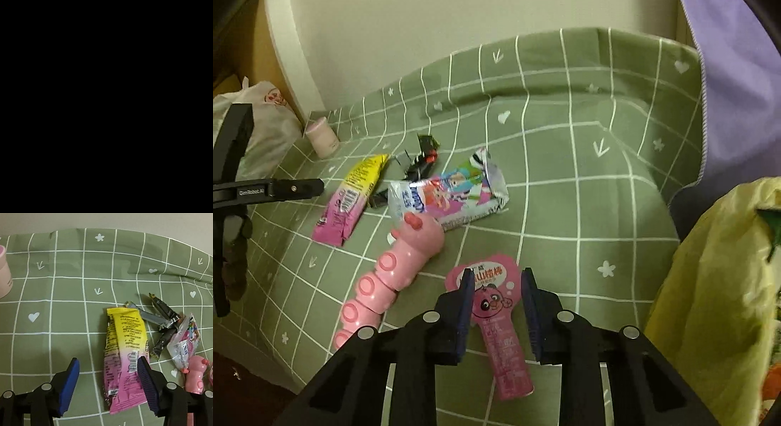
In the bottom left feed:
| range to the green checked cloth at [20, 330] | 5 inches |
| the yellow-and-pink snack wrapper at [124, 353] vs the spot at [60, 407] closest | the spot at [60, 407] |
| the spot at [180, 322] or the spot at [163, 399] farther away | the spot at [180, 322] |
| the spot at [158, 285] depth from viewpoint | 9 inches |
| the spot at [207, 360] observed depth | 6 inches |
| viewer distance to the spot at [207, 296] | 9 inches |
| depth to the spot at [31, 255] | 7 inches |
